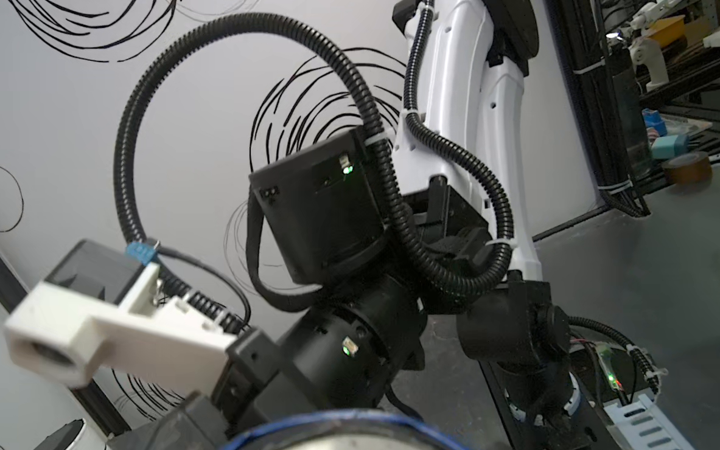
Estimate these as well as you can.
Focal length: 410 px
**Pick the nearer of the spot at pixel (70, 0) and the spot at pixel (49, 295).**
the spot at pixel (49, 295)

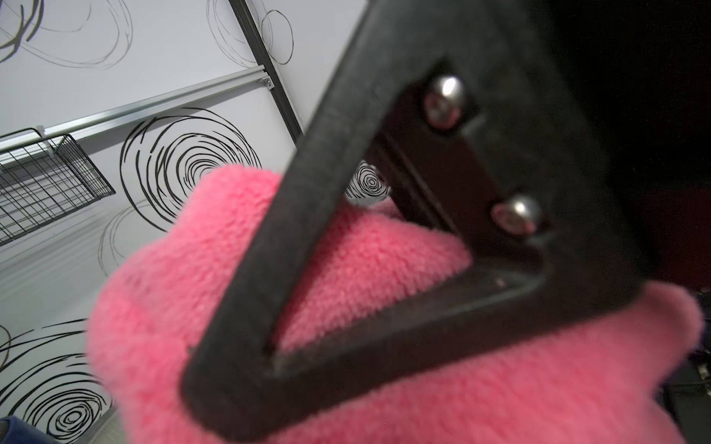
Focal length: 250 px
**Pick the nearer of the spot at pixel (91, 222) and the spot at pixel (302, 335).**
the spot at pixel (302, 335)

